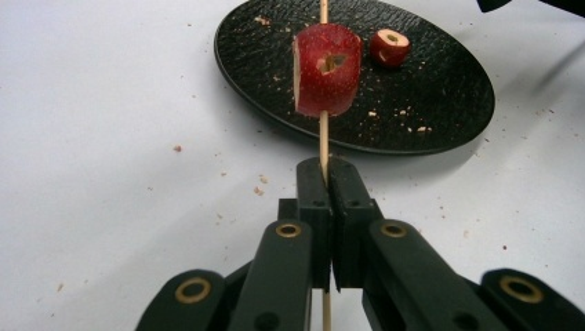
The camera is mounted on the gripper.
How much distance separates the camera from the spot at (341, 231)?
77 mm
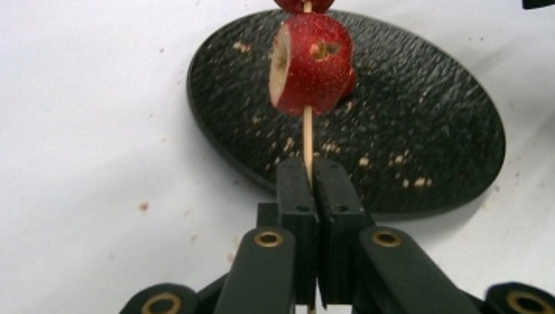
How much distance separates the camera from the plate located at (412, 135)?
222 mm
